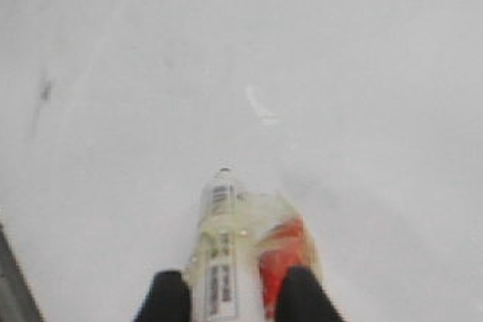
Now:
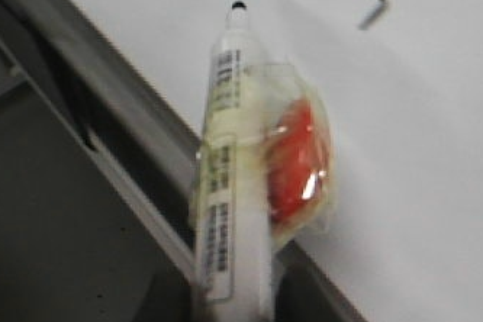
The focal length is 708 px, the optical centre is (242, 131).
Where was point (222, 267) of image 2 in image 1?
moved
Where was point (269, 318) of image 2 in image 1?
on the gripper
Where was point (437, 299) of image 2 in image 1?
out of view
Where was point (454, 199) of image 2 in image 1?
out of view
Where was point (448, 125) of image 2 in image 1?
out of view
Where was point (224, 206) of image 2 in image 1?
moved
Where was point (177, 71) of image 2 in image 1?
out of view
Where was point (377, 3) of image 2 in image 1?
out of view
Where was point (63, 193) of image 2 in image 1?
out of view
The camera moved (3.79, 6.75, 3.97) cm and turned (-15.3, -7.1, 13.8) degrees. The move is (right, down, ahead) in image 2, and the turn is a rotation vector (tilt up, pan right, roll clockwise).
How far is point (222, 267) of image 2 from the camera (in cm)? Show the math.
Same point in image 1: it moved, so can't triangulate
Depth by eye ≈ 10.8 cm
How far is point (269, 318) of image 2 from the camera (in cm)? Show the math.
Same point in image 1: it moves with the camera, so can't triangulate
Depth by eye ≈ 10.2 cm
